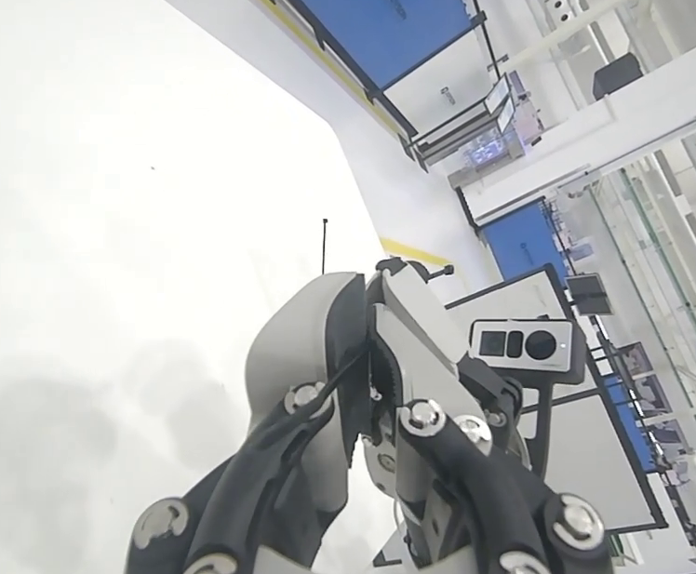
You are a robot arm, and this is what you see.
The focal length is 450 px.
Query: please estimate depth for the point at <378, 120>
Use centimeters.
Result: 323.6 cm, roughly.
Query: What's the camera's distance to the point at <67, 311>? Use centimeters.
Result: It's 23.8 cm away.
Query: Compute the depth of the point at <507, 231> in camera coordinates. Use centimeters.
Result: I'd say 430.1 cm.
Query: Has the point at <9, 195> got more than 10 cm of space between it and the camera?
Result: yes
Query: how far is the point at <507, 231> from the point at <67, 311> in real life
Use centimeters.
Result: It's about 449.7 cm.
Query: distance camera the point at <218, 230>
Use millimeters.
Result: It's 374 mm away.
